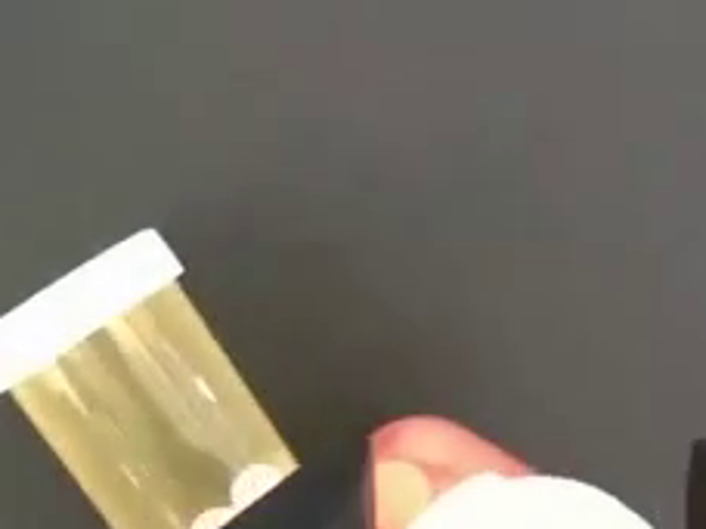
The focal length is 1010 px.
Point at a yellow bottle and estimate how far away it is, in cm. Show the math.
Location: (134, 403)
Edges: (60, 458), (220, 347)
Size in the image = sqrt((220 - 60)^2 + (458 - 347)^2) = 195 px
Physical size: about 2.3 cm
Depth = focal length * physical size / size in the image = 1010 * 2.3 / 195 = 11.9 cm
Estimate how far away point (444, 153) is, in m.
0.140
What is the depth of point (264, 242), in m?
0.135
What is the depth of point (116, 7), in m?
0.129
